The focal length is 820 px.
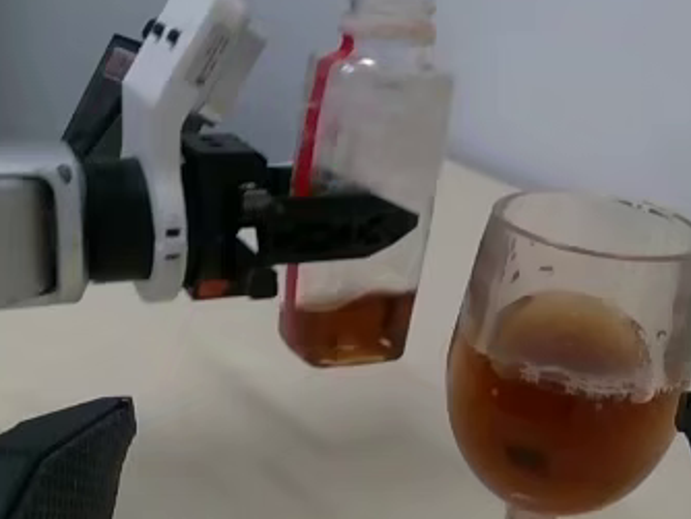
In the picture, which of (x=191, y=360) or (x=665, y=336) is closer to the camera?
(x=665, y=336)

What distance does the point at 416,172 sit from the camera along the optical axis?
0.347 m

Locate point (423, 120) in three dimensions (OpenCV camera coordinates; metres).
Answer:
(0.031, -0.055, 0.338)

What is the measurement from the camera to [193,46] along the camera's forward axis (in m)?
0.293

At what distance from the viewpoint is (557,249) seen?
0.211 metres

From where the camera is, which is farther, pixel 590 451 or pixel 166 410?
pixel 166 410

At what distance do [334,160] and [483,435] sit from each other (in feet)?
0.465

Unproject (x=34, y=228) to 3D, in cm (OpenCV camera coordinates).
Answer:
(-10.9, -1.1, 28.6)

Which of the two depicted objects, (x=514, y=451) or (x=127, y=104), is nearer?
(x=514, y=451)

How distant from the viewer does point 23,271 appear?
0.945 feet

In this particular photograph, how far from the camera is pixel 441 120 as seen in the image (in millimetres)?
344

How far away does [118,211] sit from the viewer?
0.982ft

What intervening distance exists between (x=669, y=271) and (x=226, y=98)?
6.91 inches

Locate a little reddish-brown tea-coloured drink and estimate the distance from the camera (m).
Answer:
(344,329), 0.374 m

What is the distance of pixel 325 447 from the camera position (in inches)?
16.26

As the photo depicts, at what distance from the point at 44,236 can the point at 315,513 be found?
172 mm

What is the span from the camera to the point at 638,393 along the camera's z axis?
0.215m

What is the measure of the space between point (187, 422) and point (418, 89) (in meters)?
0.208
